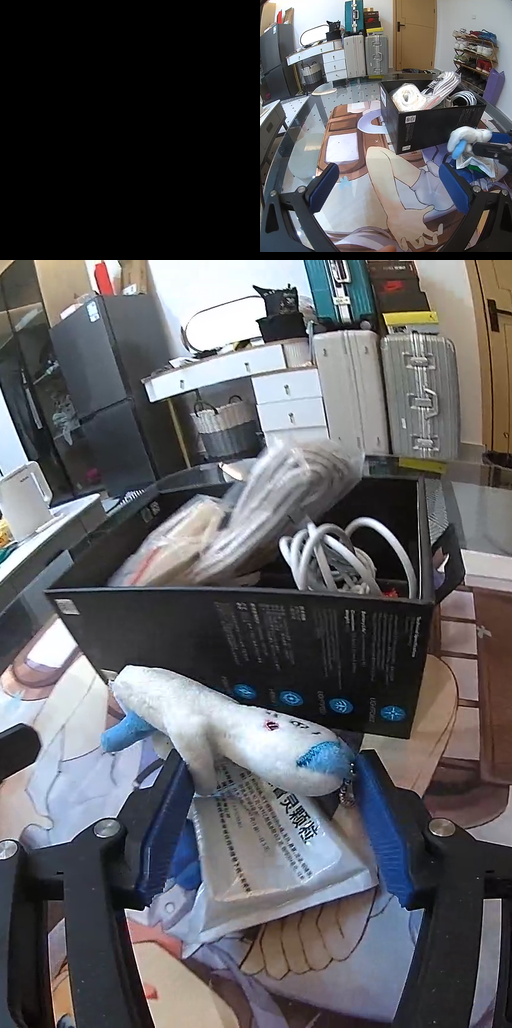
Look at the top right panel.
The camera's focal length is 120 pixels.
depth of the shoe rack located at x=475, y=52 925 millimetres
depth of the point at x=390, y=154 176 millimetres
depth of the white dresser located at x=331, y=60 1454 millimetres
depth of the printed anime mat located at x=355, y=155 176 millimetres
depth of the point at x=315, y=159 167 millimetres
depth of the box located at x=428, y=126 151 millimetres
